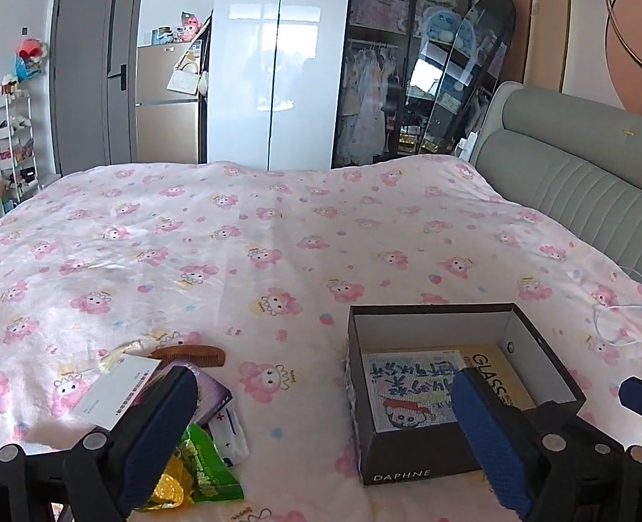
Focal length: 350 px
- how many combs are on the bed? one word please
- one
- Along the viewing direction, how far away is pixel (31,239)?
- 73.3 centimetres
- Could you work out the distance between pixel (31,239) and pixel (119,68)?
- 209.8 centimetres
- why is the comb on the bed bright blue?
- the comb isn't blue, it's brown.
- Depth to the bed near (267,223), please.
- 94.5 centimetres
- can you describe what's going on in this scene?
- a bedroom is seen from between two dark grippers, with a bed covered in pink-patterned bedding and a padded grey-green headboard on the right. an open dark box with a card inside sits on the bed, next to a small pile with a comb and some shiny packets. behind the bed there are glossy white cabinet doors, a wardrobe with clothes hanging in it, a fridge and a grey door.
